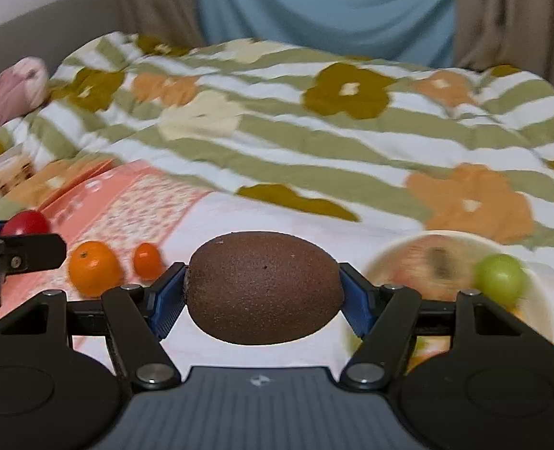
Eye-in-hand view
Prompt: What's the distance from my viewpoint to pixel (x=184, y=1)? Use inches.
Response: about 51.4 inches

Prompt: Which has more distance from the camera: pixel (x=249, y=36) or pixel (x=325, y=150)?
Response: pixel (x=249, y=36)

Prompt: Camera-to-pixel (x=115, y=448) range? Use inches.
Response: about 1.6 inches

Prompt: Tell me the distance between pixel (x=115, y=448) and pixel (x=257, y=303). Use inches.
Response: about 3.0 inches

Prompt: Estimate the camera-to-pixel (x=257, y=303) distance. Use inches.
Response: about 4.5 inches

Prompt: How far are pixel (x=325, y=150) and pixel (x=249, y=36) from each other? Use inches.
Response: about 39.1 inches

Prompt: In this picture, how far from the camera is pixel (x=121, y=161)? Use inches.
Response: about 33.8 inches

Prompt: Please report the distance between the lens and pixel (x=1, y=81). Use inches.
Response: about 32.4 inches

